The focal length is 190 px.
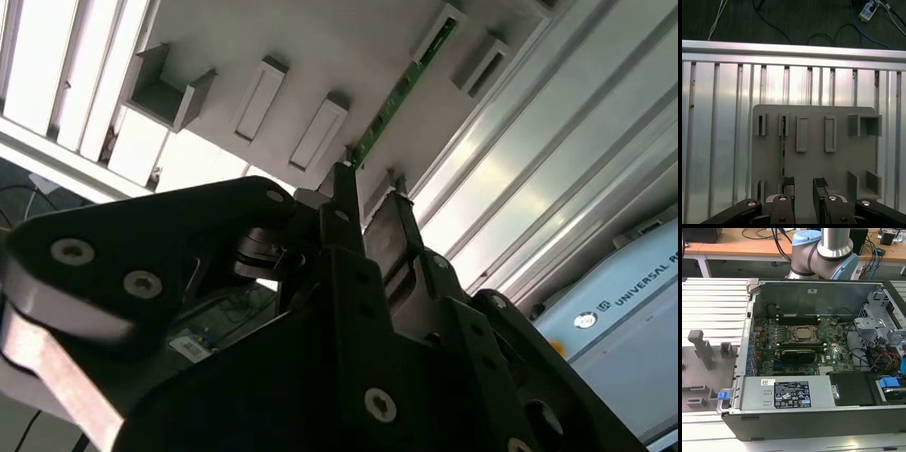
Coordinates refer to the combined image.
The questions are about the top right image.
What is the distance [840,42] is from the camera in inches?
46.37

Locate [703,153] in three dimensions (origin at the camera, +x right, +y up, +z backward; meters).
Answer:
(-0.151, -0.069, -0.306)

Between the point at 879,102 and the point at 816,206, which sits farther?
the point at 879,102

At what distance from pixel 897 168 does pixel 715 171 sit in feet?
1.026

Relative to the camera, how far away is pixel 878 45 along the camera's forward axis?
119.3 cm

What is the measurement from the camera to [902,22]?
1.210m

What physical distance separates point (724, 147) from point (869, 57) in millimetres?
296

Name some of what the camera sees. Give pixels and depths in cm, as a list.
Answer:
- grey fixture plate (839, 163): 30.8 cm
- ribbed aluminium table (704, 140): 30.7 cm

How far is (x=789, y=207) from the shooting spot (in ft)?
0.332

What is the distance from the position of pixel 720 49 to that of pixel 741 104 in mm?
100

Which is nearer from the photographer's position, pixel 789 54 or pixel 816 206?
pixel 816 206

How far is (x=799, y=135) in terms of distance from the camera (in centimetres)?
29.9

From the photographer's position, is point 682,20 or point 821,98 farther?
point 682,20

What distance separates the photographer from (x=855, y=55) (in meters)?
0.325

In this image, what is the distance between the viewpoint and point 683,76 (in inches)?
12.22

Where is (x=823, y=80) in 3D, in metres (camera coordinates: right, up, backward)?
(0.050, 0.054, -0.322)

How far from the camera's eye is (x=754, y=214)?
0.098 metres

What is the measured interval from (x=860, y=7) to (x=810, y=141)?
1.216 m
